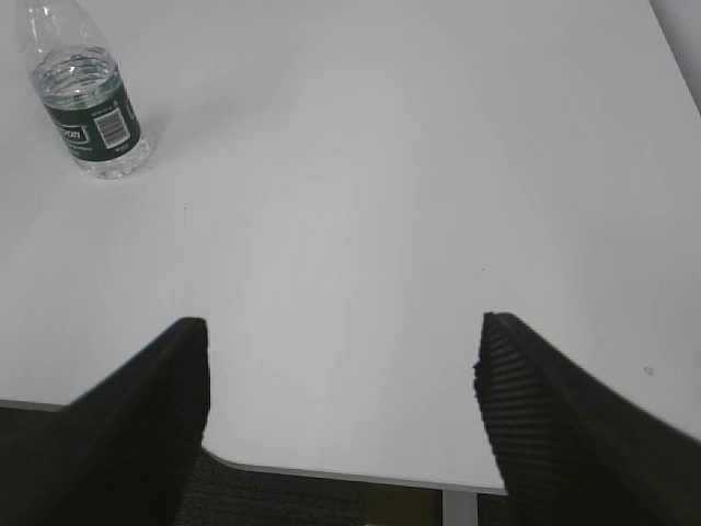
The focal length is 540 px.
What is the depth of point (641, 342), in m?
0.380
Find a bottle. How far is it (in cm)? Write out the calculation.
Pixel: (87, 104)
Endpoints: (40, 100), (118, 68)
Size in the image = √((118 − 40)² + (100 − 68)²) = 84 px
Physical size ≈ 5.6 cm
Depth = focal length × physical size / size in the image = 540 × 5.6 / 84 = 36.0 cm
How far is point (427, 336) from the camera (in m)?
0.374
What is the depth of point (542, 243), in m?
0.426
